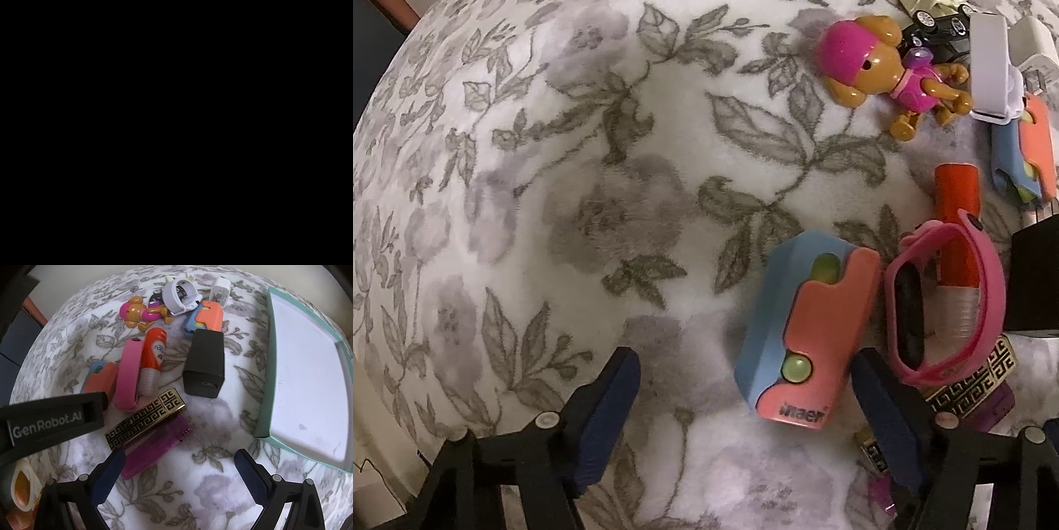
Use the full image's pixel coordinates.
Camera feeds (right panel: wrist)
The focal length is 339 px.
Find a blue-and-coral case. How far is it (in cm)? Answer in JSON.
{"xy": [808, 319], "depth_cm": 11.4}
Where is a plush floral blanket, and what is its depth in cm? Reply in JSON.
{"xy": [613, 193], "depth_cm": 14.8}
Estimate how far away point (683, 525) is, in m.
0.122
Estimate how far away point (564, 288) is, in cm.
14.3
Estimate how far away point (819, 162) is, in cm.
14.4
